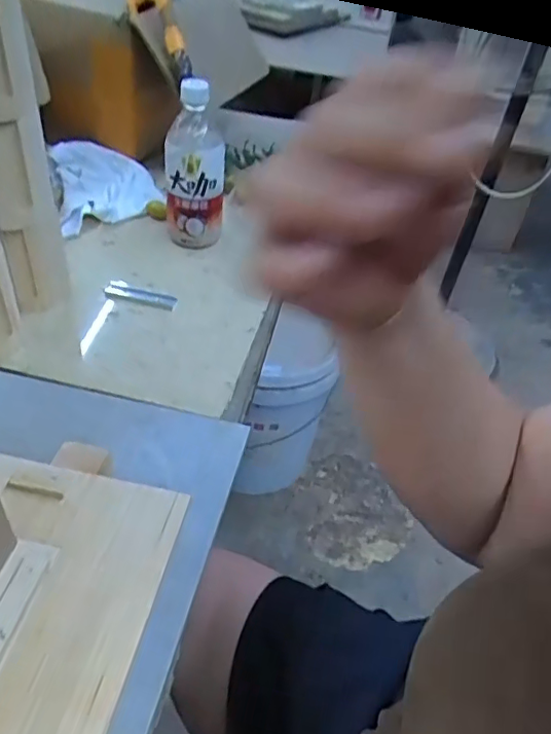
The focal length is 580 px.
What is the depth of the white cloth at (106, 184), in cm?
76.9
